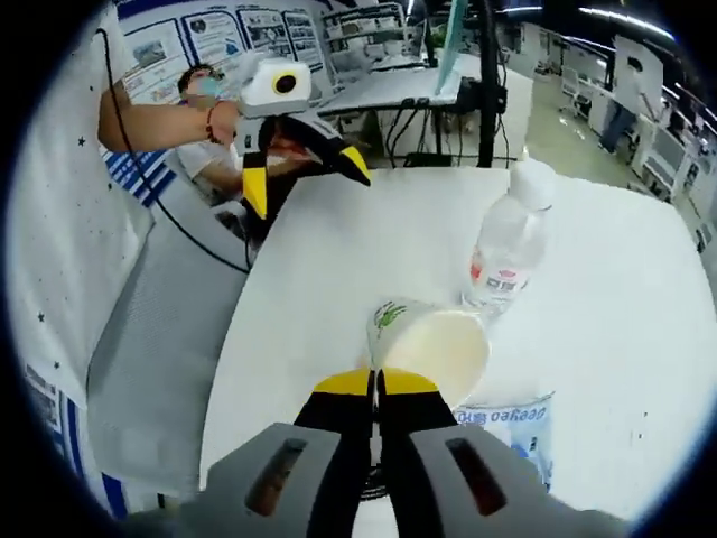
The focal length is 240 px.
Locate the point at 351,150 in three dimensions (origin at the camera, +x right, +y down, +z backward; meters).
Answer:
(-0.022, -0.121, -0.239)

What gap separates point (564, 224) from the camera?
0.291 meters

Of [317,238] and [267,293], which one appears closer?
[267,293]

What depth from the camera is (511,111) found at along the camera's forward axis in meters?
1.273

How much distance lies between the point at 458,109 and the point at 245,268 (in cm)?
44.9

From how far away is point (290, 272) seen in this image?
1.061 feet

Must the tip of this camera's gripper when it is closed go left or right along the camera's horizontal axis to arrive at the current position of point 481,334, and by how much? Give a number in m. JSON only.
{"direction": "right", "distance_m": 0.049}

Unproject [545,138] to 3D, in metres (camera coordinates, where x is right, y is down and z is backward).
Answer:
(1.981, -1.403, -1.877)

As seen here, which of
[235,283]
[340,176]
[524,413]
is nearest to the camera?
[524,413]

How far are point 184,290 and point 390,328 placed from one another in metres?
0.295

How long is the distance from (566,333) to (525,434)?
130mm

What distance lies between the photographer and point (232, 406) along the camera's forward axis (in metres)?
0.215

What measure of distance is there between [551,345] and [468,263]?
151 mm

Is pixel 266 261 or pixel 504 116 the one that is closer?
pixel 266 261

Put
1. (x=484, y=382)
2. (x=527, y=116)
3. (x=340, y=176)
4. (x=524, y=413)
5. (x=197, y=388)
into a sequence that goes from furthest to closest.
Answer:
(x=527, y=116)
(x=340, y=176)
(x=197, y=388)
(x=484, y=382)
(x=524, y=413)

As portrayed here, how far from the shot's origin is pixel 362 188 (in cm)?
41.2

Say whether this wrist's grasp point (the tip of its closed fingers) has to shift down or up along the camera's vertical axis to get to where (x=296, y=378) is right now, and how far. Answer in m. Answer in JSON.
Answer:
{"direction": "down", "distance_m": 0.077}

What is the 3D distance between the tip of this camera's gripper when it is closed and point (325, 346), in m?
0.146

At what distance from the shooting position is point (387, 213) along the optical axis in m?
0.363

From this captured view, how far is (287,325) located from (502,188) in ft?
1.327

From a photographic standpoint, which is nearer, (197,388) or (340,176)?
(197,388)

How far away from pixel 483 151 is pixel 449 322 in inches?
19.96

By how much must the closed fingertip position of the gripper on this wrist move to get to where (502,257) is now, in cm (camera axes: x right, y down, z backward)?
(8.1, -5.8, -2.2)

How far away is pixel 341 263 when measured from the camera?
12.54 inches

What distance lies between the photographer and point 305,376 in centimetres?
23.4

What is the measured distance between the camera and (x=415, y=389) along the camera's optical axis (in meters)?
0.085

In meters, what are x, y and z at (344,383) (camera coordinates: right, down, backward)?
(-0.012, 0.053, -0.092)
